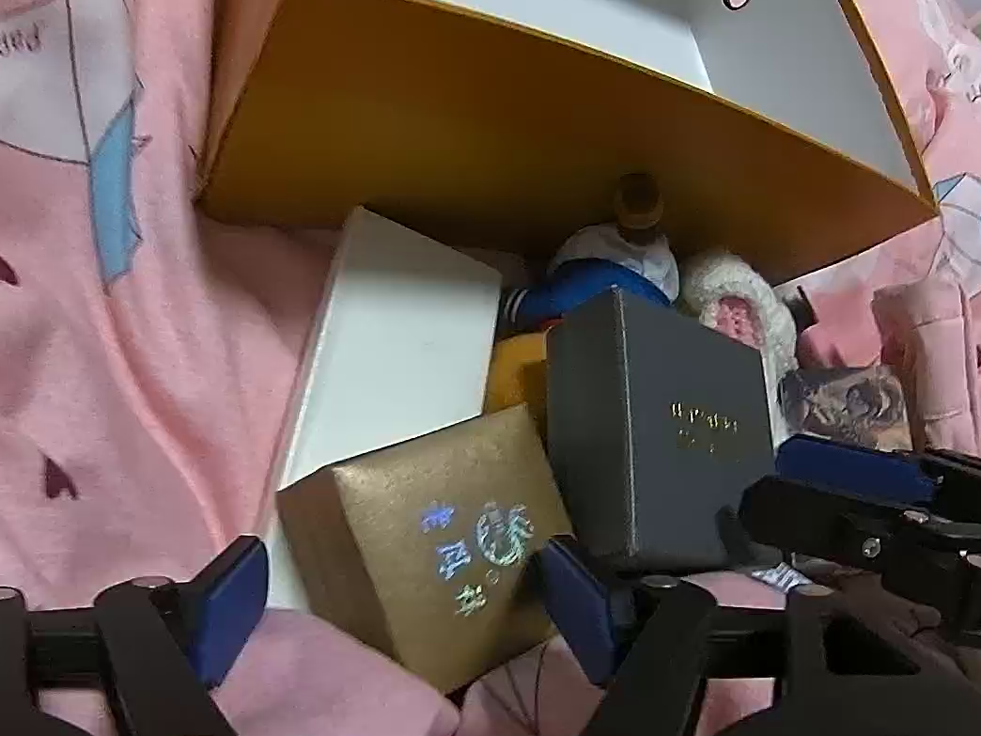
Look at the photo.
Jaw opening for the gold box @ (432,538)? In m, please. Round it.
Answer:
It's about 0.07 m across.
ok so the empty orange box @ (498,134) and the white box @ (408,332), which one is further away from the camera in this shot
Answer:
I think the white box.
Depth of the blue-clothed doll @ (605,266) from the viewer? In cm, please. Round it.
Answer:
Around 24 cm.
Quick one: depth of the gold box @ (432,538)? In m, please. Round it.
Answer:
It's about 0.15 m away.
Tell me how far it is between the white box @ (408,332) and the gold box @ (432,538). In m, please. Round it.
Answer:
Close to 0.09 m.
